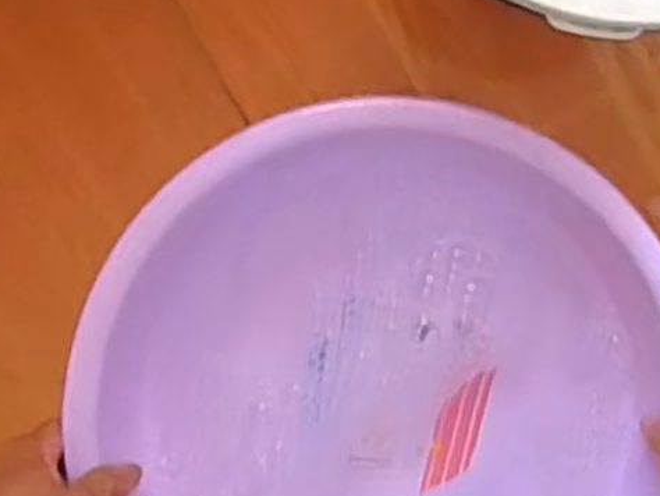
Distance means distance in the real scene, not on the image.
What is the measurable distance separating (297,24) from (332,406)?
29.2 centimetres

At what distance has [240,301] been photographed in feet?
1.974

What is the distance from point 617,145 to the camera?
28.76 inches

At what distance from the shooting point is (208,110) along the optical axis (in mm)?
769

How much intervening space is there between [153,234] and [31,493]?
14.1 cm

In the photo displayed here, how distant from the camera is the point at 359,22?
2.424 feet

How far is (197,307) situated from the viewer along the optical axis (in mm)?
601

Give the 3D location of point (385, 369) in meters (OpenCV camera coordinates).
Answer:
(0.035, 0.077, 0.628)

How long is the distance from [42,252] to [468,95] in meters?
0.352

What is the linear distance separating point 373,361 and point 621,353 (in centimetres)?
15.3

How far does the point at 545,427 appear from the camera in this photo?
24.53 inches

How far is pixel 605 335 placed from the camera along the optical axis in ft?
1.949

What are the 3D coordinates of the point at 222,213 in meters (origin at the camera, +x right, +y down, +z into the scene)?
(-0.060, -0.019, 0.573)

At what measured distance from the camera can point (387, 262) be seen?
23.29 inches

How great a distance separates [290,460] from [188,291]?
0.126 metres

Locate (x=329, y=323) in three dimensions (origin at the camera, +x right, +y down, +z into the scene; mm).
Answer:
(0, 47, 612)

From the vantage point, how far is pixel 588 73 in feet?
2.374
